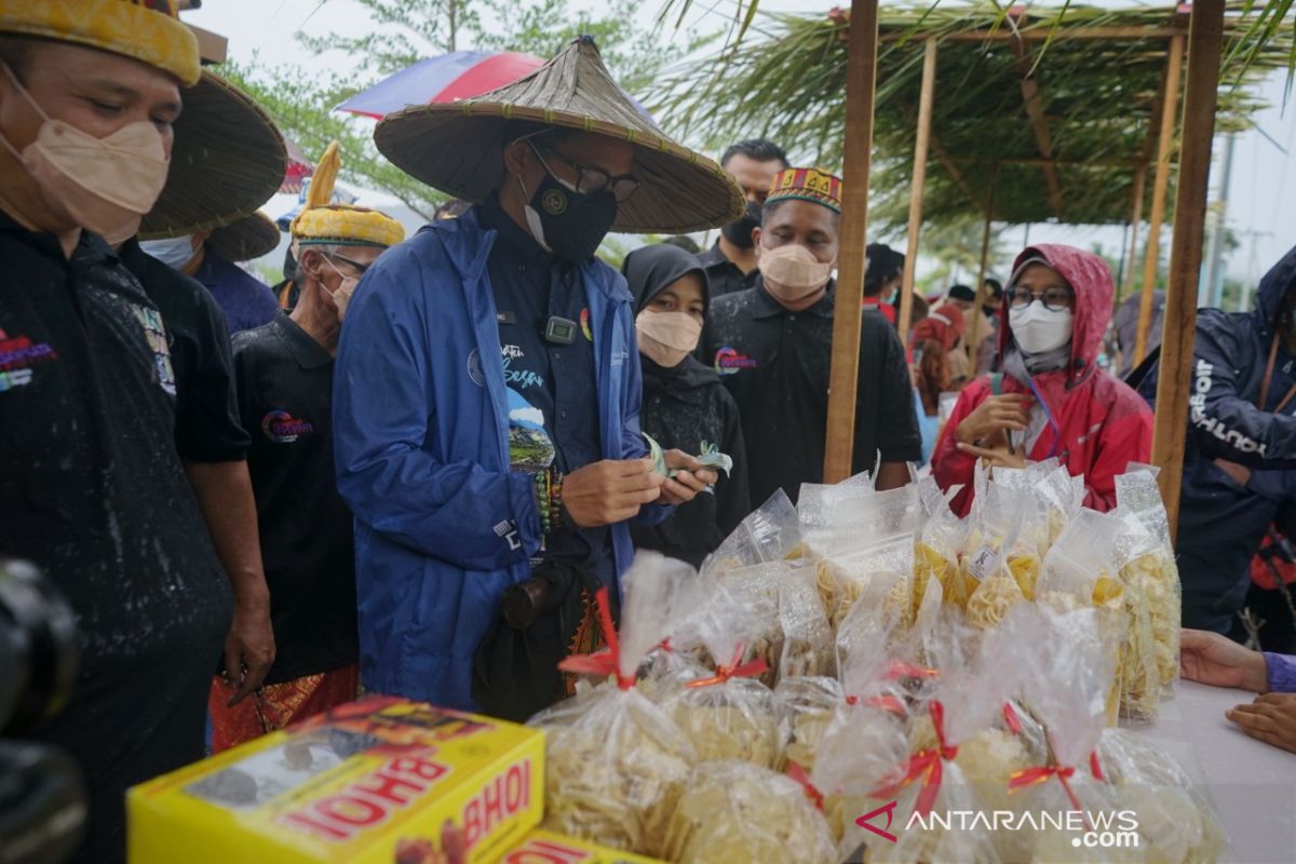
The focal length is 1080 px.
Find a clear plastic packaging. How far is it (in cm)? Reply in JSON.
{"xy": [1094, 590], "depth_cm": 111.9}
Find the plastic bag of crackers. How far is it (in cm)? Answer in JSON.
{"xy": [1152, 566], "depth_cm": 119.9}
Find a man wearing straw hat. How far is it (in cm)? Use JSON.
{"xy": [504, 374], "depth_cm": 135.6}
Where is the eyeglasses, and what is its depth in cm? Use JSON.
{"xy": [590, 176], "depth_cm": 141.7}
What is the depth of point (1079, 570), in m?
1.115
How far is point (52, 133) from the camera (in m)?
1.004
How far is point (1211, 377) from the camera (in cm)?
191.6
